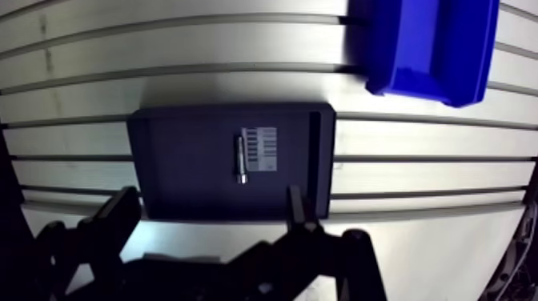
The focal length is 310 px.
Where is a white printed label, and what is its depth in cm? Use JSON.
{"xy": [258, 136], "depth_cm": 32.0}
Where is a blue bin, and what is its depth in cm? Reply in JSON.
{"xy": [432, 34], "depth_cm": 27.3}
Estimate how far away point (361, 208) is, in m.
0.37
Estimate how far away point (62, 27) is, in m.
0.27
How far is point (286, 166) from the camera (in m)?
0.33
